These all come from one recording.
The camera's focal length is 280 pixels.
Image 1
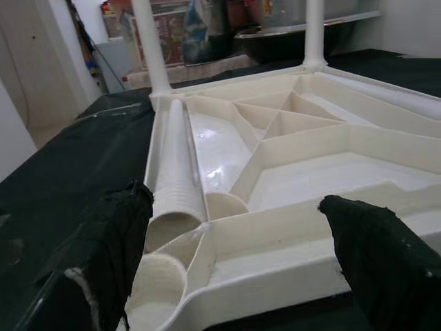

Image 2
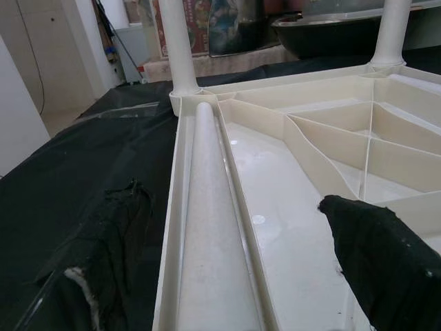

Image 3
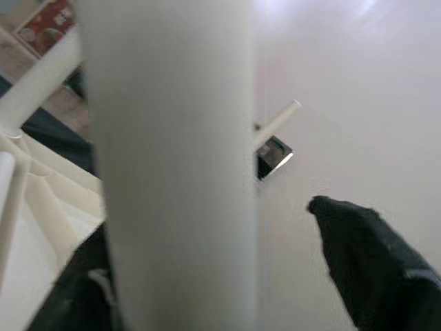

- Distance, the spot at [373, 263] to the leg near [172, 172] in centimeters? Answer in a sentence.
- That's roughly 5 centimeters.
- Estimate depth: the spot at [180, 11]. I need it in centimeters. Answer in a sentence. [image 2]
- It's about 39 centimeters away.
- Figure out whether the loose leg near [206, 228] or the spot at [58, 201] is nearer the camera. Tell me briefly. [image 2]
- Going with the loose leg near [206, 228].
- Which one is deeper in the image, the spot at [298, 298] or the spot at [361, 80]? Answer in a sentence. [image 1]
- The spot at [361, 80] is the farther one.
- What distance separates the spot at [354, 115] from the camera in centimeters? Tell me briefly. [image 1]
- 40 centimeters.
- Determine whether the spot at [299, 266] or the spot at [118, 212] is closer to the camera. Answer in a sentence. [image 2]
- The spot at [118, 212] is nearer the lens.
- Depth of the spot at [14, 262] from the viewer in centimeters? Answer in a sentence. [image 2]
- The camera is 21 centimeters from the spot at [14, 262].
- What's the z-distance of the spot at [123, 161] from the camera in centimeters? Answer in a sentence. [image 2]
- It's 33 centimeters away.
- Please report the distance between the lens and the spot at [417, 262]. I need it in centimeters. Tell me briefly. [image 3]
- 6 centimeters or so.
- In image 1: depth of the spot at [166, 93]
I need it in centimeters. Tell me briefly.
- 56 centimeters, roughly.
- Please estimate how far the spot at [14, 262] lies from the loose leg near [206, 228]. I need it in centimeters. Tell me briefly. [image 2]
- Roughly 16 centimeters in a straight line.
